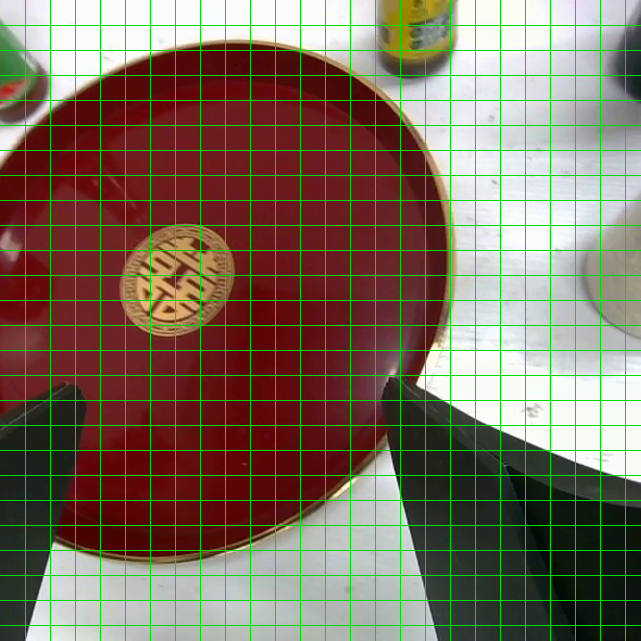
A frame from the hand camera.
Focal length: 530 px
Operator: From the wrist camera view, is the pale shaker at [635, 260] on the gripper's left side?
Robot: No
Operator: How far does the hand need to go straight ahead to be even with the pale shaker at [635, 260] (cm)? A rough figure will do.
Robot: That'd be 7 centimeters.
